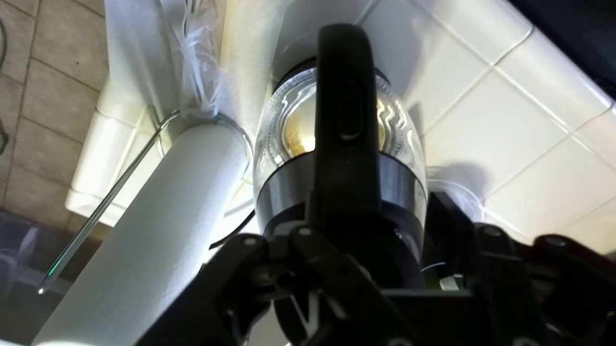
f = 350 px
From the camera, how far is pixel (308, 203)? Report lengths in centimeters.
15 centimeters.
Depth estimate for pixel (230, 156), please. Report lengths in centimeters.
Looks like 43 centimeters.
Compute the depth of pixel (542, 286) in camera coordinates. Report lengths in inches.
The camera is 4 inches from pixel (542, 286).
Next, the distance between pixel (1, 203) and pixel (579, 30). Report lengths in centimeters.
My estimate is 247 centimeters.
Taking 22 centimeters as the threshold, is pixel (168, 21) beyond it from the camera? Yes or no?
Yes.
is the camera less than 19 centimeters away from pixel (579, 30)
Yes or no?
No.
